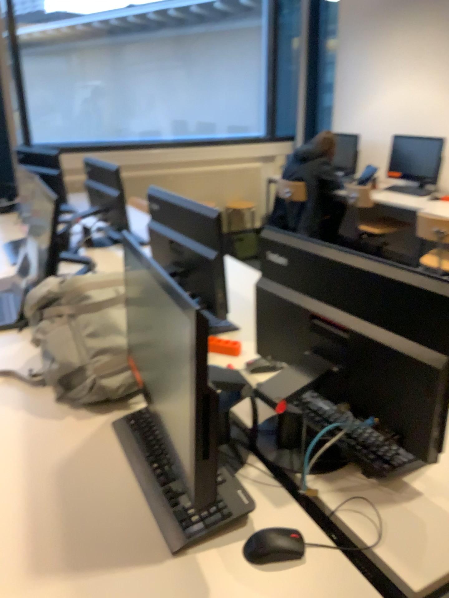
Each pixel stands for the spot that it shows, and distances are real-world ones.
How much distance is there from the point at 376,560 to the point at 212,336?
809mm

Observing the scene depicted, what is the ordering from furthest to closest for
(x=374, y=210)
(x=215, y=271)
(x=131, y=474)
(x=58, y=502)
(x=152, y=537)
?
(x=374, y=210) > (x=215, y=271) > (x=131, y=474) > (x=58, y=502) > (x=152, y=537)

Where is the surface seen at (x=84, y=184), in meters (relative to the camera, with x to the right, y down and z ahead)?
(-0.81, -0.63, 2.92)

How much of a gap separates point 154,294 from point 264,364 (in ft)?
1.93

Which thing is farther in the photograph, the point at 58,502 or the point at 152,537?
the point at 58,502

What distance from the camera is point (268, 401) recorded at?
117 centimetres

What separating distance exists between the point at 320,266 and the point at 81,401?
732 millimetres

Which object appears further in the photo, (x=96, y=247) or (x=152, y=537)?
(x=96, y=247)

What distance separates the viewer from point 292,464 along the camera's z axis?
112 centimetres

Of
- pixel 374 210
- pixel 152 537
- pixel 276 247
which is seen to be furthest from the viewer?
pixel 374 210

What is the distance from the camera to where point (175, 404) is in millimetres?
933

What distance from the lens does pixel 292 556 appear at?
89 centimetres

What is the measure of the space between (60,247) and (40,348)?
4.18ft

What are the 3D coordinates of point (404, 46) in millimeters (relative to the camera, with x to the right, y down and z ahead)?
(1619, -2200, 4508)

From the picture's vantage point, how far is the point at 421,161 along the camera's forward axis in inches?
170

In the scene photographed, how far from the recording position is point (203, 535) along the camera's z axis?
0.95m

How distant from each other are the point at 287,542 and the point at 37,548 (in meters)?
0.46

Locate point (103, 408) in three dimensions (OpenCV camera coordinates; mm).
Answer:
(-329, 318, 1375)

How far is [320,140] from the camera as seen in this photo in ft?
15.7

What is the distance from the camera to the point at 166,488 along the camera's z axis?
3.44 ft

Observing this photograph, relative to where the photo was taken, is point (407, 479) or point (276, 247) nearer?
point (407, 479)

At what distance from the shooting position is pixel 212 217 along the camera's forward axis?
5.41 feet

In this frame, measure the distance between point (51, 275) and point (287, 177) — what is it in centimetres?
321
